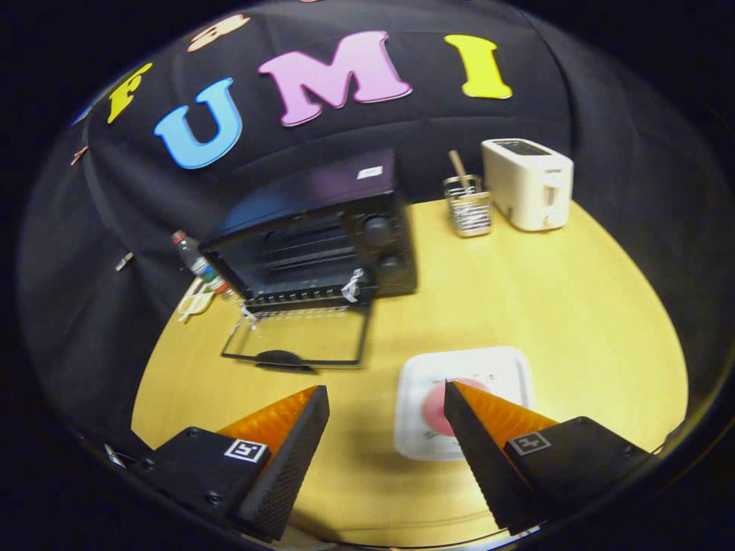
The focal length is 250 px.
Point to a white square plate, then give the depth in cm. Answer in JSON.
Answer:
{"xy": [414, 405], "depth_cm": 26.0}

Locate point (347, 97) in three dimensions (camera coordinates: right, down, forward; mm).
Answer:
(-65, -544, 484)

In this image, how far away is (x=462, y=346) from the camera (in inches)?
12.24

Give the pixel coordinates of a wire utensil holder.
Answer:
(468, 205)

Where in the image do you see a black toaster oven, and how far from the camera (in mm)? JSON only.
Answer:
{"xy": [318, 237], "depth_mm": 545}

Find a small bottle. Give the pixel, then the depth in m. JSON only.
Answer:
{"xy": [194, 260], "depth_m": 0.470}

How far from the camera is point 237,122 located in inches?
19.78

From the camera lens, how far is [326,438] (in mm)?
257

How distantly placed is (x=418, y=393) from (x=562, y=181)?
1.629ft

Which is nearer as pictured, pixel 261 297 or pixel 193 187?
pixel 261 297

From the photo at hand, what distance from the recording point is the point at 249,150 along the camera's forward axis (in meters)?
0.583

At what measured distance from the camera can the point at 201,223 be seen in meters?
0.755

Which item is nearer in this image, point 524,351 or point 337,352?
point 524,351

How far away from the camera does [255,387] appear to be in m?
0.345

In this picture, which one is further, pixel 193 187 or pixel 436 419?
pixel 193 187

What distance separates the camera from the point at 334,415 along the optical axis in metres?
0.282

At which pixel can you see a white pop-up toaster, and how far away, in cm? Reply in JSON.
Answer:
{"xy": [528, 184], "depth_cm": 35.2}

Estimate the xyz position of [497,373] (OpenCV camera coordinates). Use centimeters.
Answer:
(16.3, 14.4, 25.9)

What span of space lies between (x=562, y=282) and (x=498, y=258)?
0.441 feet

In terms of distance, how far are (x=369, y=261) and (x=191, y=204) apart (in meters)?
0.778

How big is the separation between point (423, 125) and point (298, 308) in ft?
2.034

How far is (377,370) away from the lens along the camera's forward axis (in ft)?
1.052
